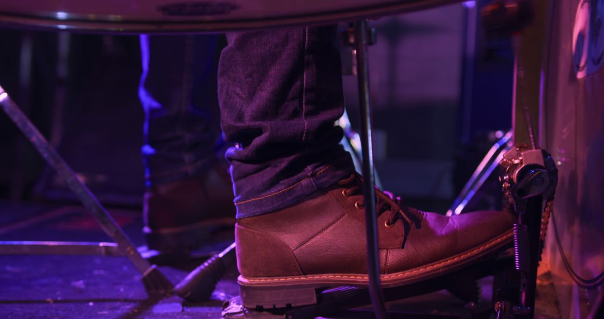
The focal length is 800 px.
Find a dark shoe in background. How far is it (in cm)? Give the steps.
Pixel: (188, 212)
Opposite edges: (145, 238), (231, 184)
Apparent size = √((231 − 145)² + (238 − 184)²) = 102 px
Physical size ≈ 15.2 cm
Depth = focal length × physical size / apparent size = 800 × 15.2 / 102 = 119.2 cm
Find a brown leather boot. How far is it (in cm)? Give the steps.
Pixel: (341, 244)
Opposite edges: (237, 257), (510, 230)
Apparent size = √((510 − 237)² + (257 − 230)²) = 274 px
Physical size ≈ 29.4 cm
Depth = focal length × physical size / apparent size = 800 × 29.4 / 274 = 85.8 cm
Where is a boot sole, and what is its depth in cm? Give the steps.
Pixel: (312, 282)
Opposite edges: (242, 299), (510, 242)
Apparent size = √((510 − 242)² + (299 − 242)²) = 274 px
Physical size ≈ 29.4 cm
Depth = focal length × physical size / apparent size = 800 × 29.4 / 274 = 85.8 cm
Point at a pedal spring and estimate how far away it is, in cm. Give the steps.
Pixel: (521, 247)
Opposite edges: (520, 224), (522, 271)
Apparent size = √((522 − 520)² + (271 − 224)²) = 47 px
Physical size ≈ 4.5 cm
Depth = focal length × physical size / apparent size = 800 × 4.5 / 47 = 76.6 cm
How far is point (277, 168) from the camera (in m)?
0.86
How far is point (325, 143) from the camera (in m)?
0.87
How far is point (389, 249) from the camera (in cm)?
84.4
